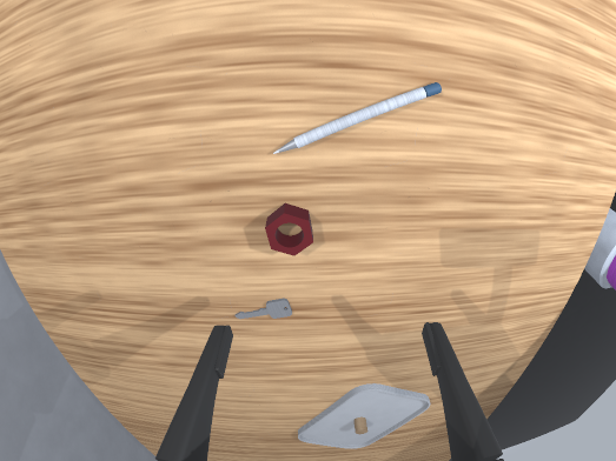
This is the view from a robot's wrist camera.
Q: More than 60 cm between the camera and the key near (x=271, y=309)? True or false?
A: False
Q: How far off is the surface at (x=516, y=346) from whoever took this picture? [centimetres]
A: 34.5 cm
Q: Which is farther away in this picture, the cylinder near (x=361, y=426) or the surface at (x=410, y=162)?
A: The cylinder near (x=361, y=426)
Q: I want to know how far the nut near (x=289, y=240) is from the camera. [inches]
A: 9.6 in
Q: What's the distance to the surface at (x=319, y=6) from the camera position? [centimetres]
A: 16.5 cm
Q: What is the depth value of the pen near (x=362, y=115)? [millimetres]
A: 195 mm
